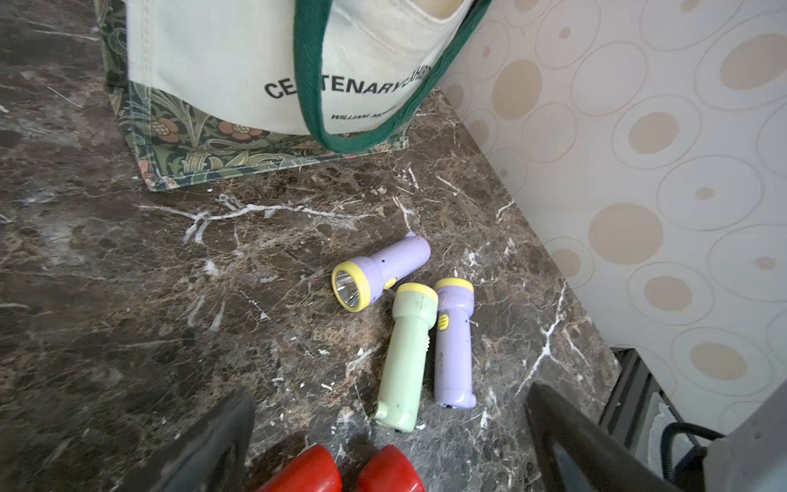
Which way is the green handle @ (307, 50) from the gripper, left or right?
left
How far does the hand have to reach forward to get level with the green handle @ (307, 50)? Measure in cm. Digits only.
12.2
How far does the hand need to go straight ahead to be even with the red flashlight @ (389, 474)? Measure in cm. Digits only.
4.3
Report the horizontal and vertical correction that brings the gripper in line with the red flashlight @ (389, 474). Measure in cm.
left 0.0, down 13.4
How far left/right must the TCP travel to sit in line with the pale green flashlight @ (397, 397)? Measure in cm.
right 0.7
How far into the scene is the pale green flashlight @ (397, 397), counting from the camera? Measure in cm. Digits only.
22.8
